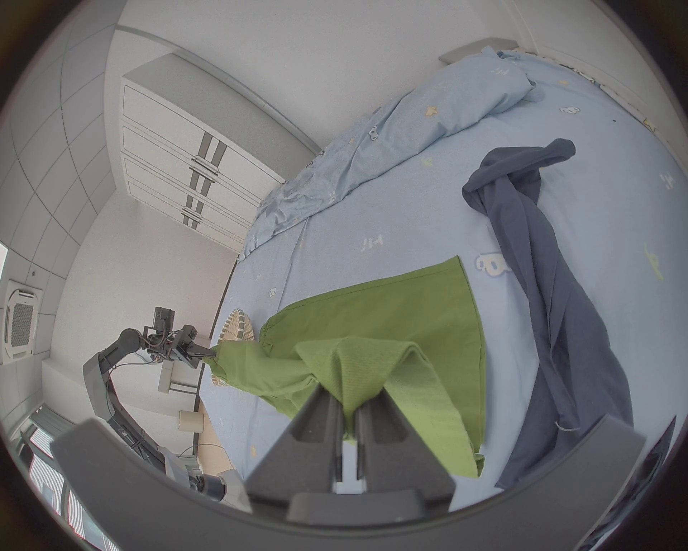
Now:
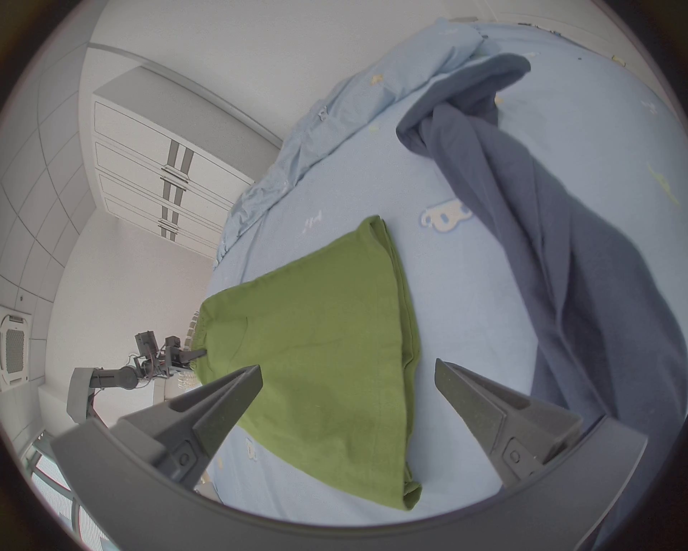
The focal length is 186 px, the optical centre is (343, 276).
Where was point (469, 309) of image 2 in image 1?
[503, 336]
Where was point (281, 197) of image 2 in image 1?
[326, 207]
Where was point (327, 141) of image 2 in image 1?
[379, 163]
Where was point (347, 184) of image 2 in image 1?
[405, 215]
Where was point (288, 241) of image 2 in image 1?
[344, 256]
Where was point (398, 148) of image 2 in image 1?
[455, 193]
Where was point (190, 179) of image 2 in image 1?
[220, 171]
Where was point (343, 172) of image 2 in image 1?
[400, 201]
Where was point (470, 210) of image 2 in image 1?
[511, 269]
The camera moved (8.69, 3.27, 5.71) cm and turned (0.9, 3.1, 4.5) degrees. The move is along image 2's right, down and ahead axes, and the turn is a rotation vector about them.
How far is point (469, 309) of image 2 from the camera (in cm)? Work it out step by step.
In image 1: (503, 336)
Lens distortion: too large to triangulate
Depth by eye ≈ 11.2 cm
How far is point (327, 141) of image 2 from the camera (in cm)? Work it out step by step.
In image 1: (379, 163)
Lens distortion: too large to triangulate
Depth by eye ≈ 39.4 cm
